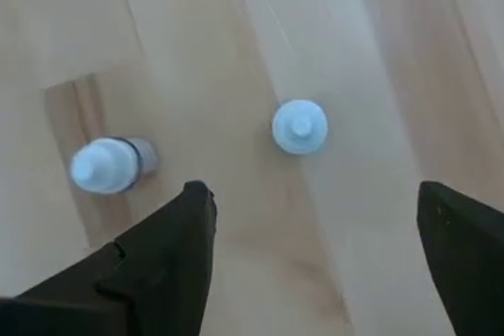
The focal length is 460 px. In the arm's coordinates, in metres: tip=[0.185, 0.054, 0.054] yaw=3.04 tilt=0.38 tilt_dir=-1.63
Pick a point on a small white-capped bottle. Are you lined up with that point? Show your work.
Small white-capped bottle: at (116, 160)
Going straight down, the gripper lands at: (303, 169)
Gap right in the image ≈ -0.060 m
Gap up in the image ≈ 0.007 m
Image right, in the arm's axes = (cos(yaw), sin(yaw)) = (cos(3.04), sin(3.04)) = (-0.995, 0.101)
Image up, in the arm's axes = (-sin(yaw), cos(yaw)) = (-0.101, -0.995)
Move = gap right · image right + gap up · image up = -0.060 · (-0.995, 0.101) + 0.007 · (-0.101, -0.995) = (0.059, -0.013) m
Goal = tip + move = (0.185, 0.054) + (0.059, -0.013) = (0.244, 0.041) m
Distance to move = √(0.059² + (-0.013)²) = 0.060 m
Lined up (within 0.02 m)? 0.060 ≥ 0.02, so no
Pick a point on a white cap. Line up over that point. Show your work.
White cap: at (298, 123)
Going straight down, the gripper lands at: (303, 169)
Gap right in the image ≈ -0.003 m
Gap up in the image ≈ 0.018 m
Image right, in the arm's axes = (cos(yaw), sin(yaw)) = (cos(3.04), sin(3.04)) = (-0.995, 0.101)
Image up, in the arm's axes = (-sin(yaw), cos(yaw)) = (-0.101, -0.995)
Move = gap right · image right + gap up · image up = -0.003 · (-0.995, 0.101) + 0.018 · (-0.101, -0.995) = (0.001, -0.018) m
Goal = tip + move = (0.185, 0.054) + (0.001, -0.018) = (0.186, 0.036) m
Distance to move = √(0.001² + (-0.018)²) = 0.018 m
Lined up before the move (within 0.02 m)? 0.018 < 0.02, so yes
